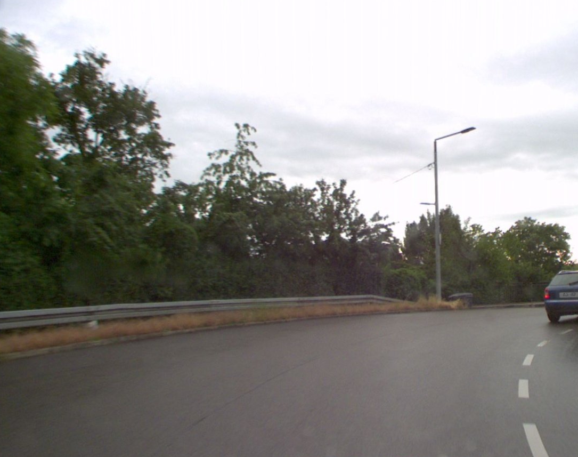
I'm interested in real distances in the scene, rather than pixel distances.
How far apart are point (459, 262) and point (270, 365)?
943 inches

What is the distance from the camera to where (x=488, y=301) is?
2869cm

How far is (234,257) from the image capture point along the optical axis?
66.6 feet

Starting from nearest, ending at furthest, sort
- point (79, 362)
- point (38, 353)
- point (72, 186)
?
point (79, 362)
point (38, 353)
point (72, 186)

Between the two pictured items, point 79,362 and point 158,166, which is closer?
point 79,362

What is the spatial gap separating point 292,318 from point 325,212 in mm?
7464

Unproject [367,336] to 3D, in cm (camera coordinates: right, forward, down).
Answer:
(185, 1160, 245)

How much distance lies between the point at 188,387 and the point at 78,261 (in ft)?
29.9

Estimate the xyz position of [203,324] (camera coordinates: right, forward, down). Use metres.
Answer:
(-2.15, 14.11, 2.53)

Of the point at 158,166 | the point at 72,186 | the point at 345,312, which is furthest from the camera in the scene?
the point at 158,166

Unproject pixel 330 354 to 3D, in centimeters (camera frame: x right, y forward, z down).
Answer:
(77, 891, 218)

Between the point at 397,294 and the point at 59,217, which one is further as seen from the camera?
the point at 397,294

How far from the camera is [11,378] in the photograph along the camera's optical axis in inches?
304

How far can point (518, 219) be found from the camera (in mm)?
51020

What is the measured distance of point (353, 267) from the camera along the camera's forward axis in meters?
23.6

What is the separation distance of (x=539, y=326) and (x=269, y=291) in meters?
10.8

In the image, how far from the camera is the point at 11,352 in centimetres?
943

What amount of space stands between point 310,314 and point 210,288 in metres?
3.61

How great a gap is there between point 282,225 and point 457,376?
1398 centimetres

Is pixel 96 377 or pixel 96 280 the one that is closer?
pixel 96 377

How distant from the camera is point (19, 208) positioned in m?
15.5

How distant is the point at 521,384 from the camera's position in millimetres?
6048

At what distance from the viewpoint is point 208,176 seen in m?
22.4
